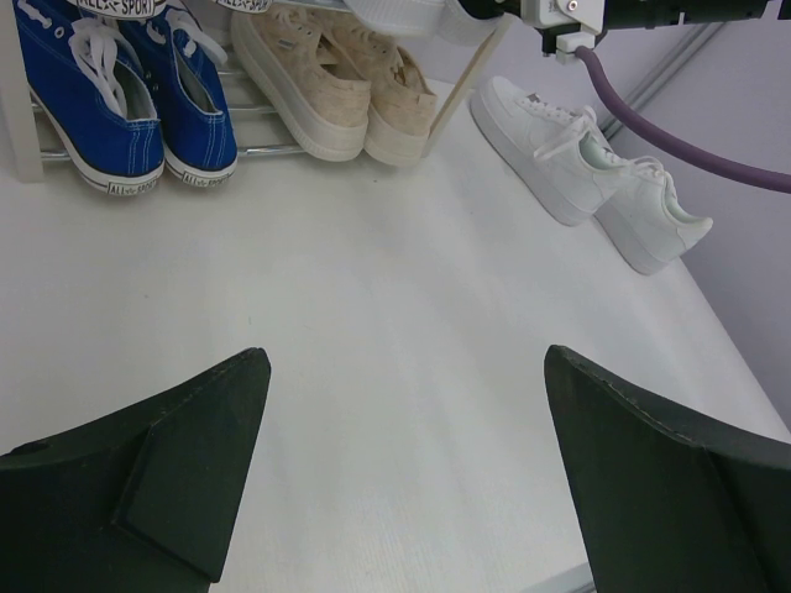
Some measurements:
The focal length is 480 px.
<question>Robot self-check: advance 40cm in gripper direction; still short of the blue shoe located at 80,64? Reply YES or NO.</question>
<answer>NO</answer>
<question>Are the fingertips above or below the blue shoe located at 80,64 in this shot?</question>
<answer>below</answer>
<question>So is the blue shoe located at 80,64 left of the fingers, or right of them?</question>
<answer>left</answer>
